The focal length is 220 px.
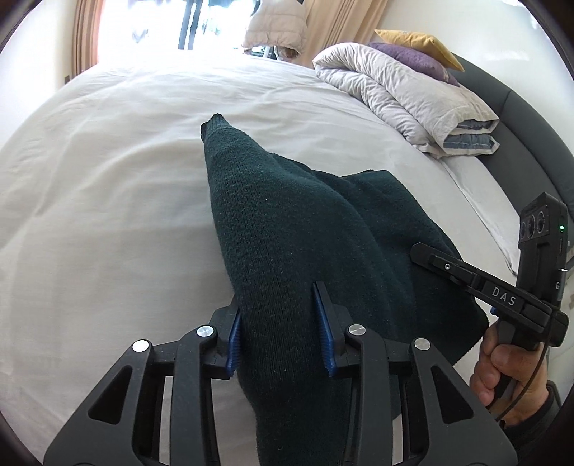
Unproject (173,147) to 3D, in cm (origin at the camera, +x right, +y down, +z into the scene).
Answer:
(-15.9, -12.3, 28.5)

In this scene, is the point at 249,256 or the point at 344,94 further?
the point at 344,94

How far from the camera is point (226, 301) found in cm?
18.0

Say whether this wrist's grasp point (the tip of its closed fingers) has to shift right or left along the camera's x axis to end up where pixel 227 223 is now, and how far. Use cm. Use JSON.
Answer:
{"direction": "left", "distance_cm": 3.2}

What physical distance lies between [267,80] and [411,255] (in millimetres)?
758

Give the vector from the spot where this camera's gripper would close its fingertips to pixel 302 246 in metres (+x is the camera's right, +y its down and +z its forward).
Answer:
(0.014, -0.025, 0.005)

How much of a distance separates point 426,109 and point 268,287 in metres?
0.847

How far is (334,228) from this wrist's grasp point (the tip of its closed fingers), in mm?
61

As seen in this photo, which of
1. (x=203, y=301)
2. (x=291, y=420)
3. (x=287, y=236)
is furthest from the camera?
(x=203, y=301)

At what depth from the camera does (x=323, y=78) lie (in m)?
0.975

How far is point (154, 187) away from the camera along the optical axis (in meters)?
0.231

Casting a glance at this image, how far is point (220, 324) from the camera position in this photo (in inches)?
3.42

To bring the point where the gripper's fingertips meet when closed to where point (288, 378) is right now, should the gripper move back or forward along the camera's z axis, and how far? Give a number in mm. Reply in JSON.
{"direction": "back", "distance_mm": 39}

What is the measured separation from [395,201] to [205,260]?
20.4cm

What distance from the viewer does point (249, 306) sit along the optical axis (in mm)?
103

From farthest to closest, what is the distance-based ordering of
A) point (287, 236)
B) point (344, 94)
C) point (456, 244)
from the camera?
point (344, 94) > point (456, 244) > point (287, 236)

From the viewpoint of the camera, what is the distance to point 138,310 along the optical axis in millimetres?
148

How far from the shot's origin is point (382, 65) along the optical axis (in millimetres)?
662

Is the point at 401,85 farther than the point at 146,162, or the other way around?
the point at 401,85

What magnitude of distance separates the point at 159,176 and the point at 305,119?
0.371 meters

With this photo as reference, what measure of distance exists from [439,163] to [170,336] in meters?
0.989

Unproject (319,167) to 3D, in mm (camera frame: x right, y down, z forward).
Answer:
(65, -104, 356)

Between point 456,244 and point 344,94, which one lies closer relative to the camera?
point 456,244

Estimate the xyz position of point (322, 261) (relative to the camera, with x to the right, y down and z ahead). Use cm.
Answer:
(2.6, 2.0, 13.7)

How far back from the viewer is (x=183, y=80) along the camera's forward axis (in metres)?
0.493

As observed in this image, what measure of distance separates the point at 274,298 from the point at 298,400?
57 millimetres

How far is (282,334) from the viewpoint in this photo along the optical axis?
0.100 metres
